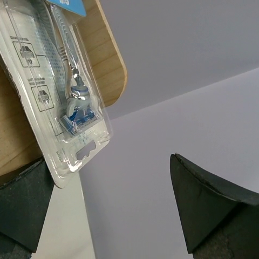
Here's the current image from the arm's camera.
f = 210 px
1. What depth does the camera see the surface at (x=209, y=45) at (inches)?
23.9
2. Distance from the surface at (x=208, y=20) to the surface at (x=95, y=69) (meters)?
0.402
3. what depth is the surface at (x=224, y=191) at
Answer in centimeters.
8.1
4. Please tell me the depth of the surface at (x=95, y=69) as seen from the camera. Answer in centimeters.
23.1
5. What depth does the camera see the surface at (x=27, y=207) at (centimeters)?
9.9
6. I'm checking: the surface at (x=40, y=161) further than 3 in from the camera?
Yes.
